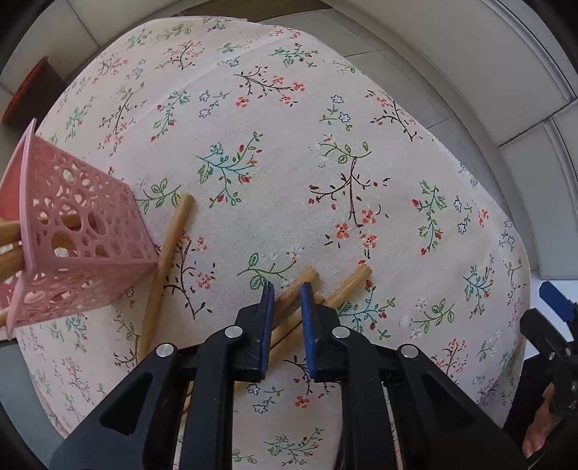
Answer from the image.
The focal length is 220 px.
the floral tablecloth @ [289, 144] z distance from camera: 0.151 m.
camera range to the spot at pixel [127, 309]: 0.133 m.
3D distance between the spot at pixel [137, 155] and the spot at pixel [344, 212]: 0.172 m.
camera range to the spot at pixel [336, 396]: 0.137 m.
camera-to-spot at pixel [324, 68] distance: 0.162 m.
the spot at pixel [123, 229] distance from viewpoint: 0.107 m.
